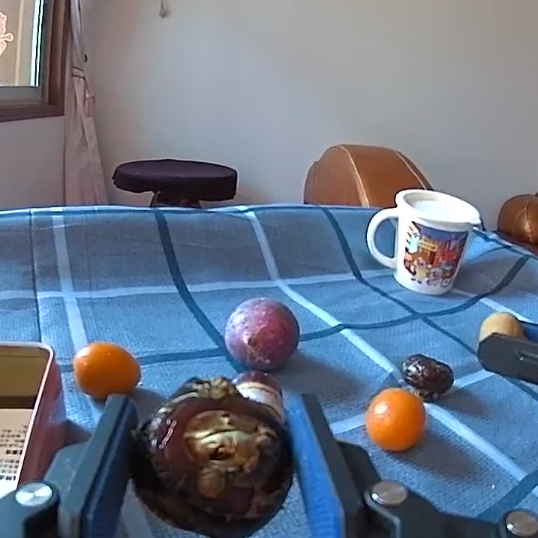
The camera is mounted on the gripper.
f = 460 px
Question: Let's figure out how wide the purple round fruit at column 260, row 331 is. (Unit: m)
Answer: 0.050

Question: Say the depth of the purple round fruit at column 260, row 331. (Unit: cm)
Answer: 30.3

